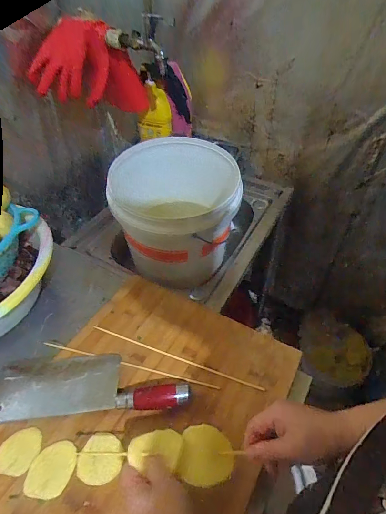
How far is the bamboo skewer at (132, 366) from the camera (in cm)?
52.0
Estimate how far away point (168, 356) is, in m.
0.53
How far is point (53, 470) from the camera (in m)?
0.42
